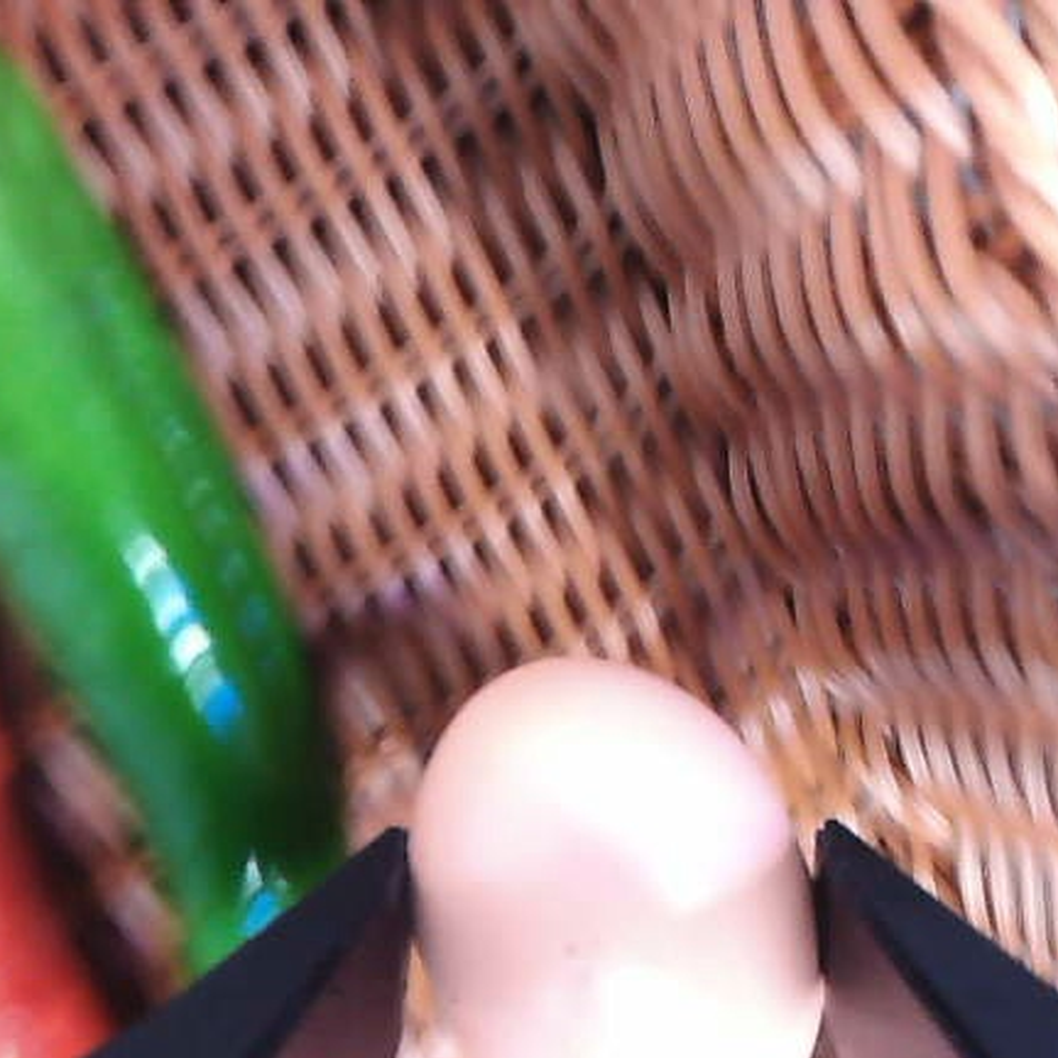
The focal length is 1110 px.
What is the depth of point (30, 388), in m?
0.109
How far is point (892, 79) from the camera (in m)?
0.099
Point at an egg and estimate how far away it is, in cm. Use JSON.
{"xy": [613, 900], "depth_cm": 9.8}
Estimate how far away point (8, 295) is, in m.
0.108
